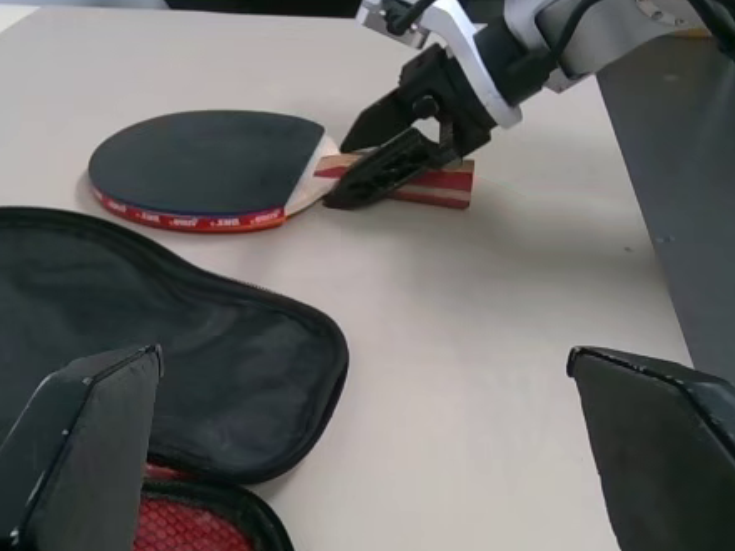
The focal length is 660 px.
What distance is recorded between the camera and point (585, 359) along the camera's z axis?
0.343 feet

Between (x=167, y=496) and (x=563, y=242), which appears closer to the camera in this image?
(x=167, y=496)

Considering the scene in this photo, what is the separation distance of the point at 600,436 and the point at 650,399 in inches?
0.65

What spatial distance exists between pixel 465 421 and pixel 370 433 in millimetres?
42

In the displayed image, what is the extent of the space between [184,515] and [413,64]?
282mm

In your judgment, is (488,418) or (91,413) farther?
(488,418)

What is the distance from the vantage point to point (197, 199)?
0.402m

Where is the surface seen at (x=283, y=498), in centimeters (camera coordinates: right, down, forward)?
(-3.3, 8.8, 25.2)

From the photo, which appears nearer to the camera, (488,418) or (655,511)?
(655,511)

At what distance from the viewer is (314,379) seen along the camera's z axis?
0.944 feet

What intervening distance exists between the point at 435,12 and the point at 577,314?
170 mm

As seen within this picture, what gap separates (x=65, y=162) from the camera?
46.1 centimetres

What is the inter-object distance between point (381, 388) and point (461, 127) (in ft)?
0.547

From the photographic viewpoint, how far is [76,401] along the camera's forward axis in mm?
69

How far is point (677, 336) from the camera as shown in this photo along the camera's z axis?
333mm

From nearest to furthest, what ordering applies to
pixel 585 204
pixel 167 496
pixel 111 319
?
pixel 167 496, pixel 111 319, pixel 585 204

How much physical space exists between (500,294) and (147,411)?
27.9 centimetres

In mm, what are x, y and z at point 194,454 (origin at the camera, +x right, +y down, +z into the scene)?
(-67, 69, 245)

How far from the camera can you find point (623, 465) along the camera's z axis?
8.9 centimetres

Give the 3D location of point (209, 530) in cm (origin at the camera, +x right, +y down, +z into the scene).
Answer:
(-5.5, 8.9, 22.0)

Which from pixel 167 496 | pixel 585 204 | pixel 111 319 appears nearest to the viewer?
pixel 167 496

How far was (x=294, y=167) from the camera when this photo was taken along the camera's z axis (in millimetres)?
434

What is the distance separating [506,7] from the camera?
355 mm
